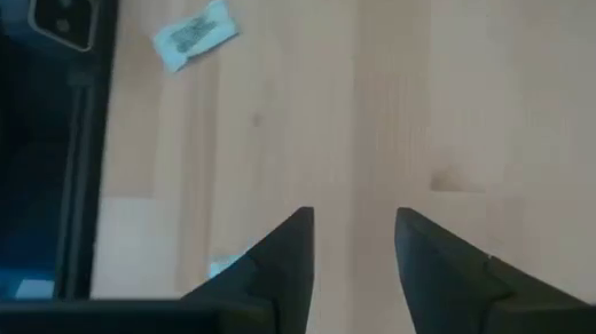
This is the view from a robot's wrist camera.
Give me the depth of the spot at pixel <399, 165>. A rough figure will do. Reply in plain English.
The camera sees the spot at pixel <399, 165> at a depth of 8 inches.

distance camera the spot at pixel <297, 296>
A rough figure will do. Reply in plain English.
Seen from the camera, the spot at pixel <297, 296> lies at a depth of 3 inches.

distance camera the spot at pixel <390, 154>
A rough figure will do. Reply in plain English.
The spot at pixel <390, 154> lies at roughly 8 inches from the camera.

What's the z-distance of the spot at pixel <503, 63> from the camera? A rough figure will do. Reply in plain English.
The distance between the lens and the spot at pixel <503, 63> is 8 inches.

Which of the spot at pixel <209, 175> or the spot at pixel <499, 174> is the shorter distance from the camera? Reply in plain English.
The nearer to the camera, of the spot at pixel <209, 175> and the spot at pixel <499, 174>, is the spot at pixel <499, 174>.

